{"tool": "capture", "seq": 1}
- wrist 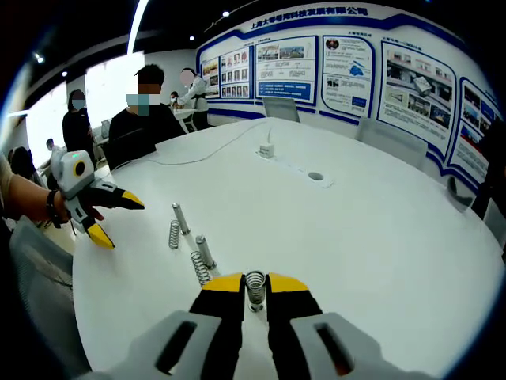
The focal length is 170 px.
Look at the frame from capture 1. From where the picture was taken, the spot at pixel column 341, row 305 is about 150 mm away.
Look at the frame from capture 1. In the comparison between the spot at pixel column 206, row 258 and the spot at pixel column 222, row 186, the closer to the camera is the spot at pixel column 206, row 258.
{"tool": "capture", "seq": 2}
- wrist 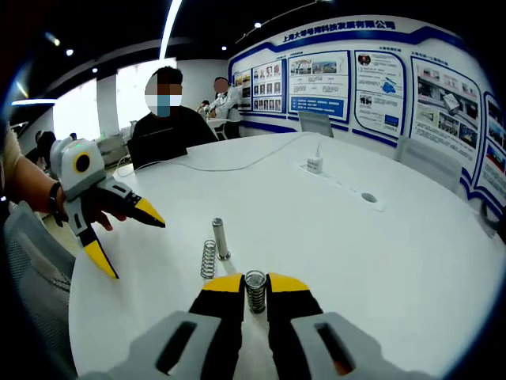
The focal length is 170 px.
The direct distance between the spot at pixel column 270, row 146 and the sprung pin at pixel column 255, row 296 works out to 623 mm.
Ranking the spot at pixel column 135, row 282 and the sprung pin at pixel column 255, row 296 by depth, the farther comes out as the spot at pixel column 135, row 282.
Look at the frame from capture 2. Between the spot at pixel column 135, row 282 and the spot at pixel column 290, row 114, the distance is 3026 mm.
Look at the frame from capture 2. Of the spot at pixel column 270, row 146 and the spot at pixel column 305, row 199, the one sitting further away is the spot at pixel column 270, row 146.
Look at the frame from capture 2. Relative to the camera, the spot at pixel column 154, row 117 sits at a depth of 606 mm.
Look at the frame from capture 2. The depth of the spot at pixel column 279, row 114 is 2874 mm.
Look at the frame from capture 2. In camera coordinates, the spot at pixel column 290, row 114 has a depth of 2643 mm.
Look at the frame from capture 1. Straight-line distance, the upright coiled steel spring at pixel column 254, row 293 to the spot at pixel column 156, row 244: 193 mm.
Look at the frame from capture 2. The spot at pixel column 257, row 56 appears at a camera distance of 2710 mm.
